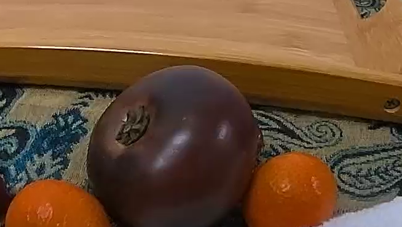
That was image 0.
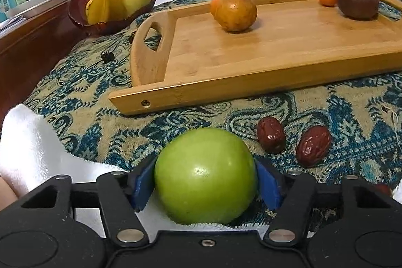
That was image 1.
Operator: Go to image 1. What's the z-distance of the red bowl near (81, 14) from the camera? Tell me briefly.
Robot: The camera sees the red bowl near (81, 14) at a depth of 0.529 m.
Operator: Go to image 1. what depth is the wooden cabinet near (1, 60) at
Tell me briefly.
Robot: The wooden cabinet near (1, 60) has a depth from the camera of 0.340 m.
